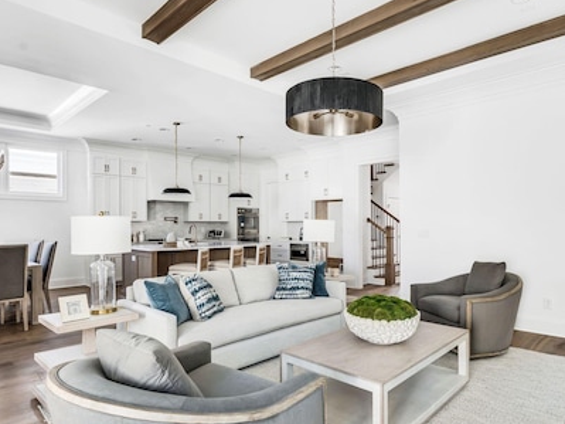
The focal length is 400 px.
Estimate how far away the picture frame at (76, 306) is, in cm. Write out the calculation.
Edges: (59, 310), (88, 305)
Actual size ~ 22.0 cm
Apparent size = sqrt((88 - 59)**2 + (310 - 305)**2) = 29 px
Depth = focal length * actual size / apparent size = 400 * 22.0 / 29 = 303.4 cm
